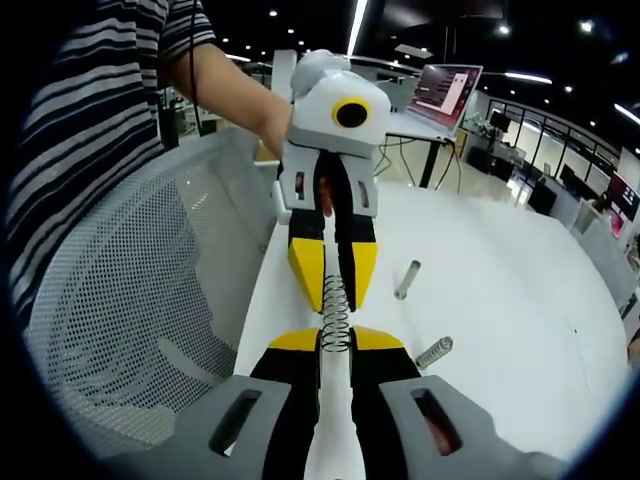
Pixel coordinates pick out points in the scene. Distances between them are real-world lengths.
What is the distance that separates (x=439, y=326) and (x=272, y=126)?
0.31 meters

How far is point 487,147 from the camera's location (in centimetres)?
353.0

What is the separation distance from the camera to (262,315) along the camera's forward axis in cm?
21.8

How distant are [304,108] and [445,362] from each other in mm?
280

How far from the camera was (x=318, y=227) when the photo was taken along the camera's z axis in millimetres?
145

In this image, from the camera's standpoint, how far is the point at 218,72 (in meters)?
0.19

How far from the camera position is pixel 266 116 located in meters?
0.21

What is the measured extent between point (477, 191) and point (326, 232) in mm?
3472

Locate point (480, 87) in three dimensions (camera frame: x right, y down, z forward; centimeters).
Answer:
(405.5, -398.2, 349.7)

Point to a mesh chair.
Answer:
(131, 301)

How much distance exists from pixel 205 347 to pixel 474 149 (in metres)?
5.33

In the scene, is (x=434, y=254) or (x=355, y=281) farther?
(x=434, y=254)

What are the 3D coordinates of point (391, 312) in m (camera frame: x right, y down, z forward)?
(0.074, 0.092, 0.235)

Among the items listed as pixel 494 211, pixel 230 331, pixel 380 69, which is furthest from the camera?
pixel 380 69

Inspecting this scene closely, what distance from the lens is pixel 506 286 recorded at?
0.881ft

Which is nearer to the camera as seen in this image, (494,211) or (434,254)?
(434,254)

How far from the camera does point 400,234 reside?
360 millimetres

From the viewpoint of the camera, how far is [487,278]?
284mm
